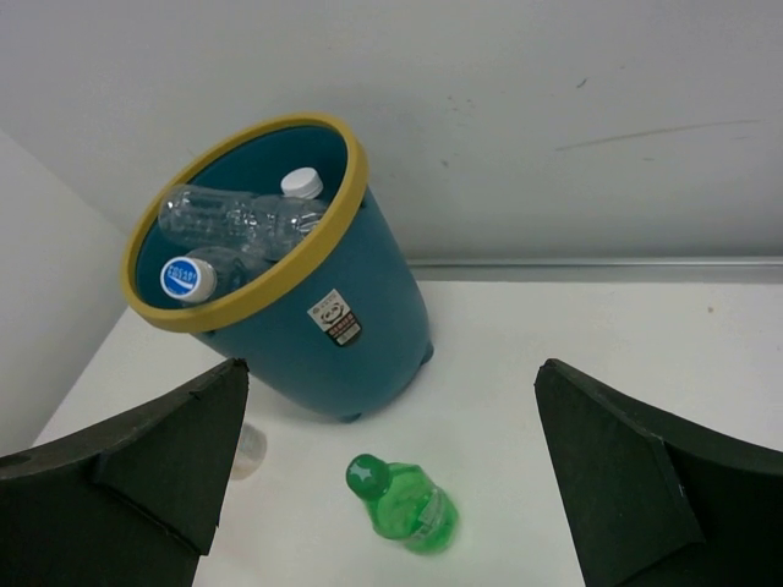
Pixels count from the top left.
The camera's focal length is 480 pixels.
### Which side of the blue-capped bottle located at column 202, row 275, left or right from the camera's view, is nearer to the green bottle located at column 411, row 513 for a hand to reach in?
Right.

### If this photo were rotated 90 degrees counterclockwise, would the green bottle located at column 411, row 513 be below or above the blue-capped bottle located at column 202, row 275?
Above.

